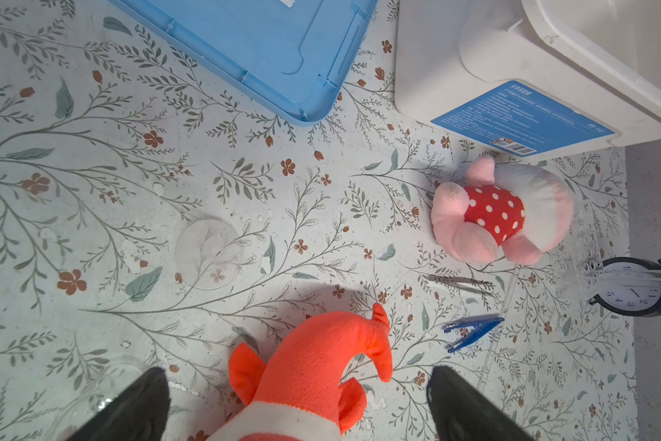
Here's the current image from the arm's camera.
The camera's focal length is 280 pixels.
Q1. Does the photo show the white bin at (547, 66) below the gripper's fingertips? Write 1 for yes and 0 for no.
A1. 0

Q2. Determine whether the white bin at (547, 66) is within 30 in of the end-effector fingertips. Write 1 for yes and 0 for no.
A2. 1

